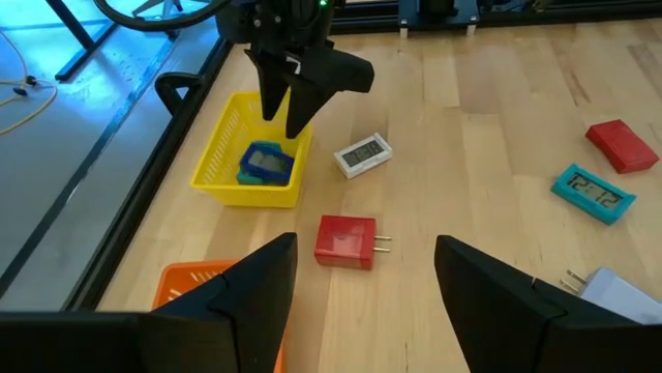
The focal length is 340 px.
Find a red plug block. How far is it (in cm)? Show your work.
Location: (347, 240)
Endpoints: (350, 266), (355, 218)
Apparent size = sqrt((355 - 350)**2 + (266 - 218)**2) = 48 px
Real size ~ 4.7 cm
Distance = focal length * real size / apparent size = 340 * 4.7 / 48 = 33.3 cm
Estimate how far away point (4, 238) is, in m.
1.517
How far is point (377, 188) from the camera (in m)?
0.387
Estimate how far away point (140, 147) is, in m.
1.761
